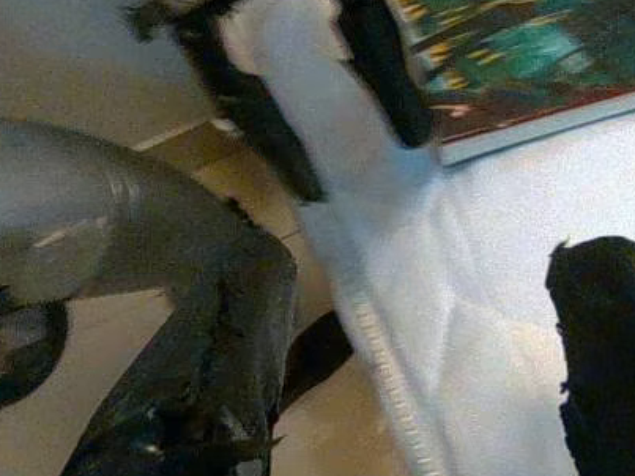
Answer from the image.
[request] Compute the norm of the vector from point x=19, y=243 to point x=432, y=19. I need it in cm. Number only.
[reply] 22.5
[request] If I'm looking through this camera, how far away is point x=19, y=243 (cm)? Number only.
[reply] 32.9
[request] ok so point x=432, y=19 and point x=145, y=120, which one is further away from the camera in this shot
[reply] point x=145, y=120
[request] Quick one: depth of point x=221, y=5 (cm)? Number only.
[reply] 19.6
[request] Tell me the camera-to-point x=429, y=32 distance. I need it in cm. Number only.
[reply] 25.4
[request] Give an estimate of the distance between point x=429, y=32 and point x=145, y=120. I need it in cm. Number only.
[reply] 72.6
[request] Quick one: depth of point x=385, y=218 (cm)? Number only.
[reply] 26.9
